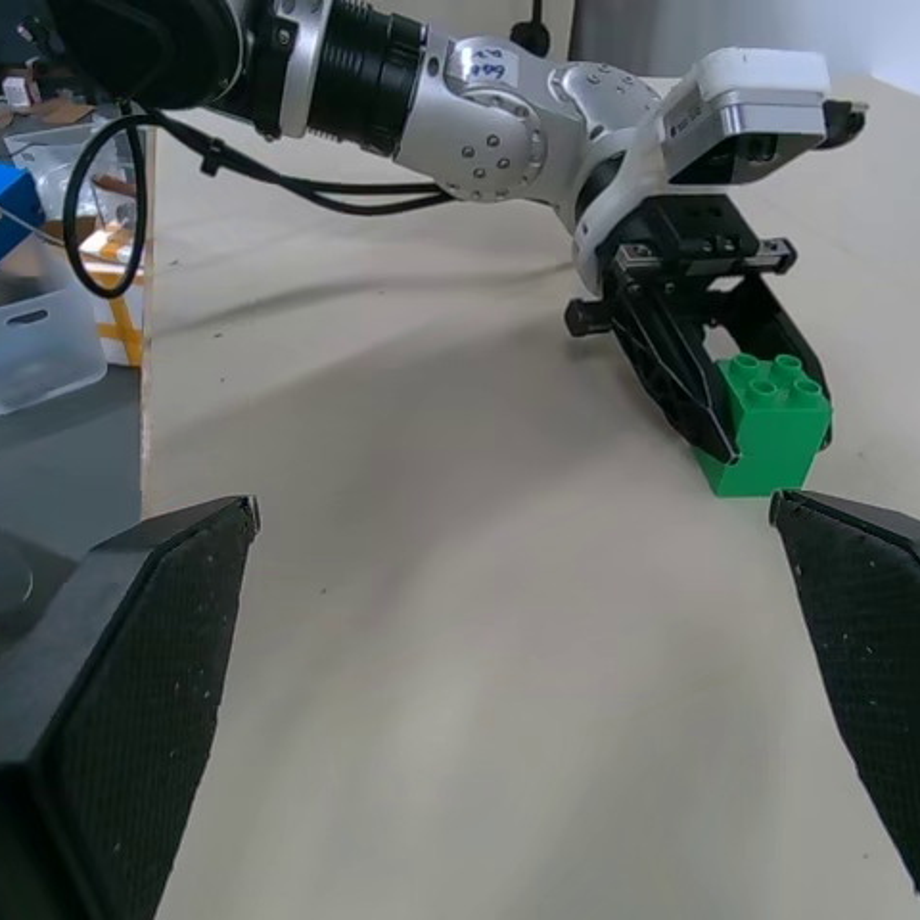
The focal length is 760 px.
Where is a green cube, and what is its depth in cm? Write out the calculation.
Position in the image: (782, 407)
Edges: (750, 495), (783, 355)
Span in pixels = sqrt((783 - 750)**2 + (495 - 355)**2) = 144 px
Real span ~ 5.0 cm
Distance = focal length * real span / span in pixels = 760 * 5.0 / 144 = 26.4 cm
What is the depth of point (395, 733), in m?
0.198
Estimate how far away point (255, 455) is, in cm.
27.4
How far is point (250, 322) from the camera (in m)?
0.345
